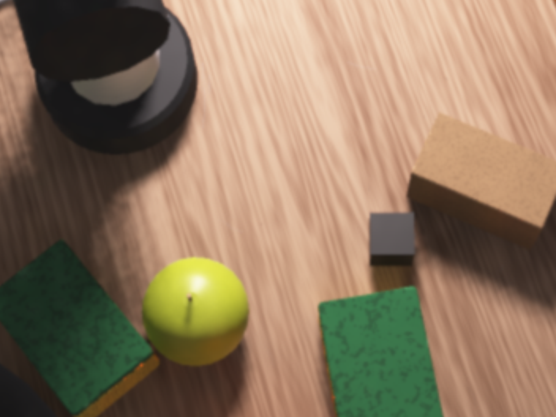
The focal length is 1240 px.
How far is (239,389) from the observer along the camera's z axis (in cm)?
73.4

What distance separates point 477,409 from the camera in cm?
72.5

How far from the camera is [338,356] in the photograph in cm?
70.3

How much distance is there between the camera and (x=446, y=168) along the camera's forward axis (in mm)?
723

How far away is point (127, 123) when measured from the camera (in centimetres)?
75.1

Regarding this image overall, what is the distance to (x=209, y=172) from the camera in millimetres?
776
